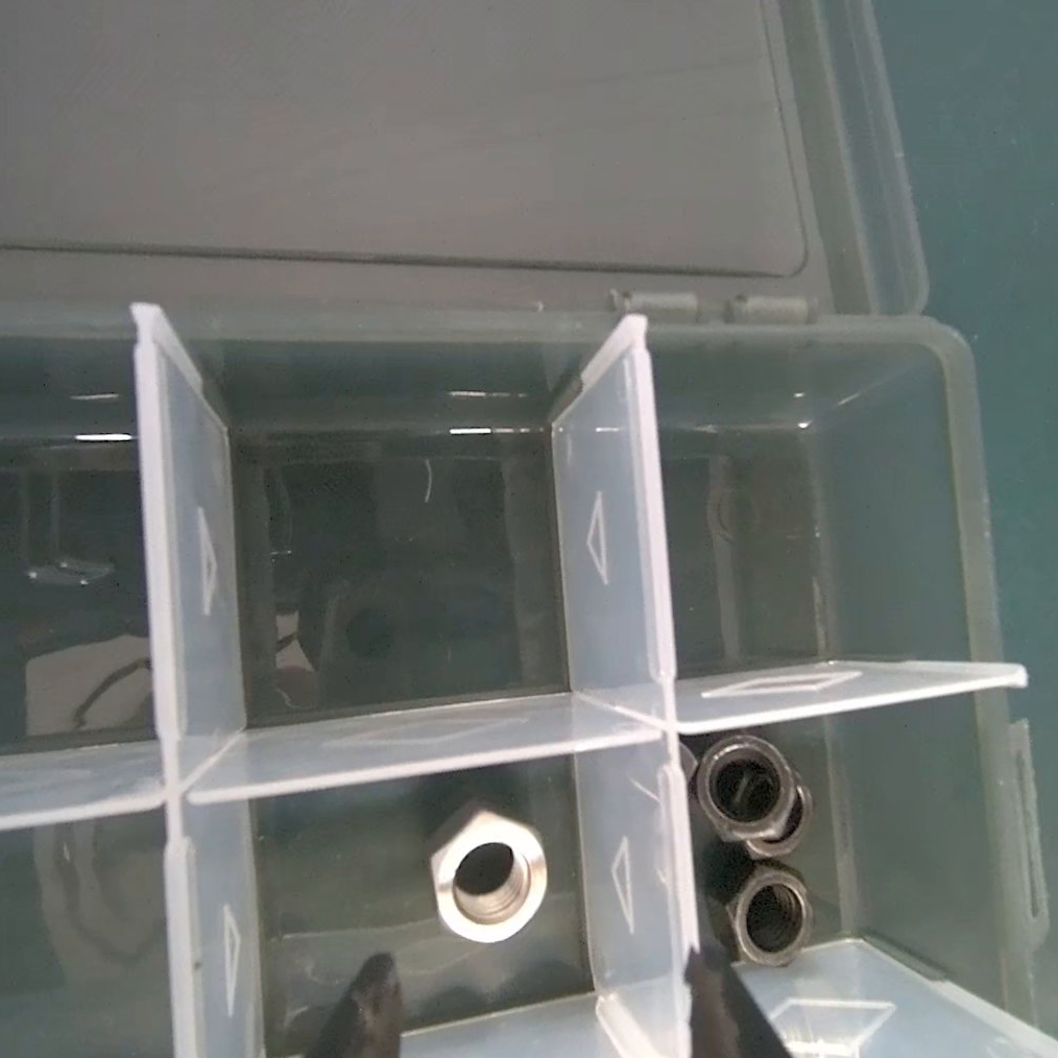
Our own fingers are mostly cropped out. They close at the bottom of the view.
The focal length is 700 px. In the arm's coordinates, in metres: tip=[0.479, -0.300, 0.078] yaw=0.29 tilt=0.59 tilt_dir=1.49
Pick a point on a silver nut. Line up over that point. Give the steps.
Silver nut: at (486, 863)
Spot straight below the gripper: (475, 889)
Error right in the picture ≈ 0.003 m
Error up in the picture ≈ 0.003 m
Picture right, in the arm's axes = (cos(yaw), sin(yaw)) = (cos(0.29), sin(0.29)) = (0.958, 0.286)
Picture up, in the arm's axes = (-sin(yaw), cos(yaw)) = (-0.286, 0.958)
Move = error right × picture right + error up × picture up = 0.003 × (0.958, 0.286) + 0.003 × (-0.286, 0.958) = (0.002, 0.004) m
Goal = tip + move = (0.479, -0.300) + (0.002, 0.004) = (0.481, -0.296) m
Length of the move = √(0.002² + 0.004²) = 0.004 m
Lined up before the move (within 0.02 m)? 0.004 < 0.02, so yes
